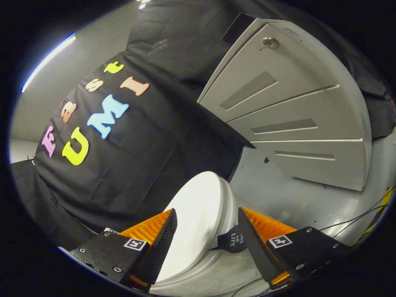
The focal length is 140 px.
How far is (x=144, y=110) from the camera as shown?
1044 mm

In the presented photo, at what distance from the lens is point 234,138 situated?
1288 mm

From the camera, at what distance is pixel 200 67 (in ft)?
2.710

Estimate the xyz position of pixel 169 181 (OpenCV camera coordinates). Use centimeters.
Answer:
(-23.6, 30.4, 105.5)

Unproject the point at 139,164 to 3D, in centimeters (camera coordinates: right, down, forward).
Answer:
(-46.6, 13.9, 99.3)

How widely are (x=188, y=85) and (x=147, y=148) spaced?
0.693 metres

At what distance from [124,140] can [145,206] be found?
639 millimetres

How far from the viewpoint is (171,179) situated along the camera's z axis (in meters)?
1.061

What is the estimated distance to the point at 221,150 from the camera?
1.258 meters

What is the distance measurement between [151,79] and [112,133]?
2.117 feet

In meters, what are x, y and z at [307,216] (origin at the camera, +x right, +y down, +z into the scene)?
(0.411, 0.290, 0.316)

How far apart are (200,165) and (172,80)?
0.899m

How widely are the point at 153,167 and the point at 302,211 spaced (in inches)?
40.32

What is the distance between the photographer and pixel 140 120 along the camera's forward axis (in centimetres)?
102.9

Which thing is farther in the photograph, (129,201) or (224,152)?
(224,152)

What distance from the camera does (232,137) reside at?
4.131ft

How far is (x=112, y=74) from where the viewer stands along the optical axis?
0.971 meters

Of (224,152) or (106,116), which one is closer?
(106,116)

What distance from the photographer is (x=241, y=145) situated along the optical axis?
4.446 ft

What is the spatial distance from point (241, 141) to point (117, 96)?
50.43 inches
